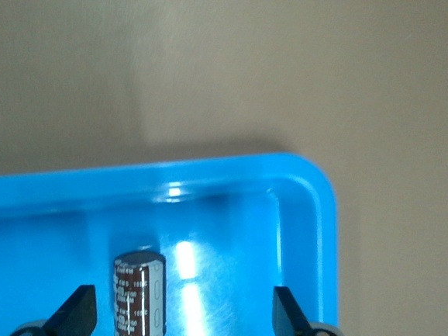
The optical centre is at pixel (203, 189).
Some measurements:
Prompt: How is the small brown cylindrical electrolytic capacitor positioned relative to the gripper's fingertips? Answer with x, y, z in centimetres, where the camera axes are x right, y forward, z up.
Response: [-2.3, -0.6, 0.5]

